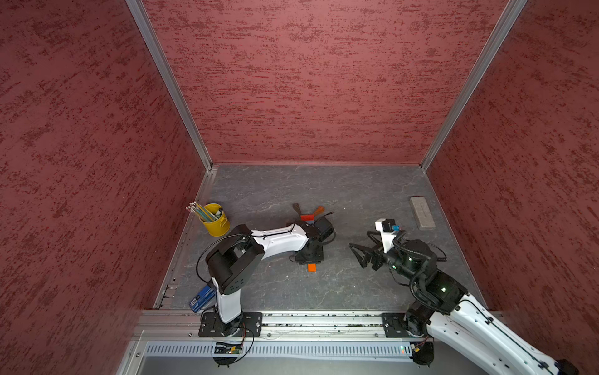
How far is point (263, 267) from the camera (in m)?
0.883
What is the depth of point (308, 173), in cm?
120.0
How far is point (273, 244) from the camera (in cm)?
53.5
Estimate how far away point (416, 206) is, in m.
1.030
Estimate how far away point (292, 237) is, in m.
0.597
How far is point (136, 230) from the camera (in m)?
0.746
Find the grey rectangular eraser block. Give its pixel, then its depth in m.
(419, 204), 1.037 m
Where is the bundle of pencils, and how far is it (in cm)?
(203, 212), 87.8 cm
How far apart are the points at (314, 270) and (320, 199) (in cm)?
34.6
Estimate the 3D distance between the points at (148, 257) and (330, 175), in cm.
85.1
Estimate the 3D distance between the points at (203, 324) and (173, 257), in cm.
33.9
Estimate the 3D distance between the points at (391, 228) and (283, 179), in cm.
67.6
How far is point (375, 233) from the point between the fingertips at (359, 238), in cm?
5.6
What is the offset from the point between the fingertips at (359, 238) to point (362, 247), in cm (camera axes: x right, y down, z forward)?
-0.8, 0.7, -7.7
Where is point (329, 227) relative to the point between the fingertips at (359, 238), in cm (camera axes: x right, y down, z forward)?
-9.6, -3.3, 1.4
